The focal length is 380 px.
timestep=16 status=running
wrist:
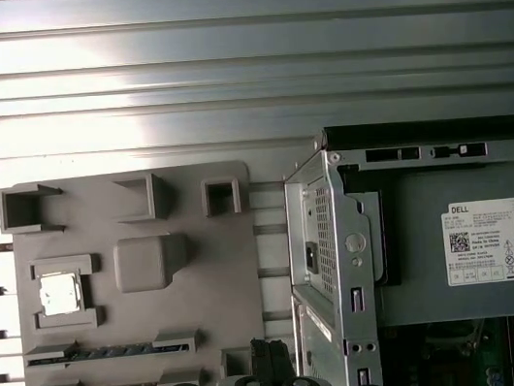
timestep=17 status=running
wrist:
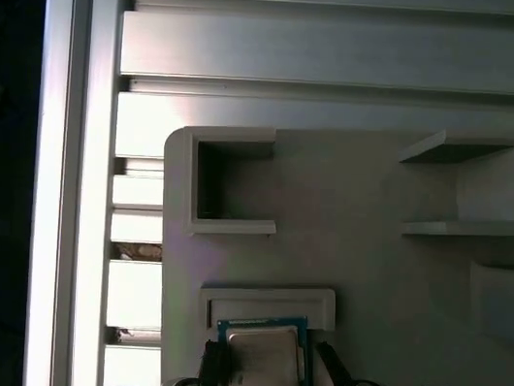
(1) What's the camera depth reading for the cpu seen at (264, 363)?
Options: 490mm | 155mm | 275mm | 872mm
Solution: 155mm
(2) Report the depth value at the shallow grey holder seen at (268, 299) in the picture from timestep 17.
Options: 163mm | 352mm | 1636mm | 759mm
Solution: 163mm
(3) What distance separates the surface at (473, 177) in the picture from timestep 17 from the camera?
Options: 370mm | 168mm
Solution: 168mm
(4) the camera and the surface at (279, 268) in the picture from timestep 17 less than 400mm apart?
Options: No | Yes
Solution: Yes
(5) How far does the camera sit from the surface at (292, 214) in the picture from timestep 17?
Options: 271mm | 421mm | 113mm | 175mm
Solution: 175mm
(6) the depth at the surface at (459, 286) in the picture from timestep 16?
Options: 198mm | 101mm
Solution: 198mm
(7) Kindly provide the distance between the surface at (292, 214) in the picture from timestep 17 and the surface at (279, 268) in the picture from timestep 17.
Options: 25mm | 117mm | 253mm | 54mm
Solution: 25mm
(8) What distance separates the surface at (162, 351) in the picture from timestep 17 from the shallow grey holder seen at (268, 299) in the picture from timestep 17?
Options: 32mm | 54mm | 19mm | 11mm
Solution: 54mm
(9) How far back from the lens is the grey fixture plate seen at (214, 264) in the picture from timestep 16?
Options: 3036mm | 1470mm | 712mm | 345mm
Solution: 345mm
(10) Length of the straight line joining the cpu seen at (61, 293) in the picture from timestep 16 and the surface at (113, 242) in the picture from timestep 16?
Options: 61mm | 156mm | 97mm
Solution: 61mm
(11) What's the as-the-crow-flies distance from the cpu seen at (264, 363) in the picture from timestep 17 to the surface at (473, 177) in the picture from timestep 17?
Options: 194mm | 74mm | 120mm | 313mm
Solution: 120mm
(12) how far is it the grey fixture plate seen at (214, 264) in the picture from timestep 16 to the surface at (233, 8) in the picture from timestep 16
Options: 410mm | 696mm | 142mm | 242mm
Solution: 242mm
